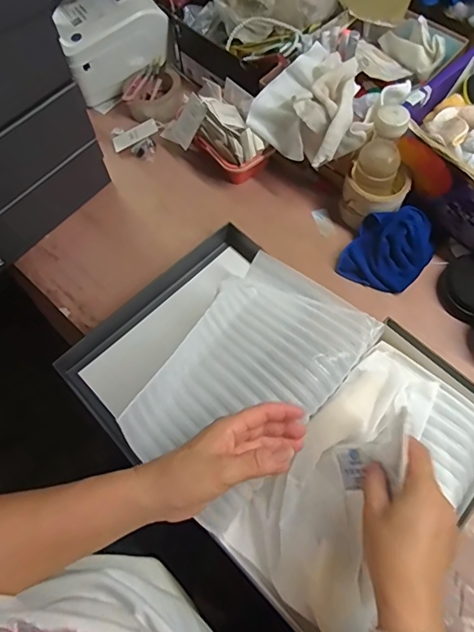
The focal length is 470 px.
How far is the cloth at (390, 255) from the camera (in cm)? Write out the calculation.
Edge pixels: (419, 210), (365, 287)
True size ≈ 13.0 cm
Apparent size = √((419 - 365)² + (287 - 210)²) = 94 px
Distance from the camera = focal length × true size / apparent size = 470 × 13.0 / 94 = 65.0 cm
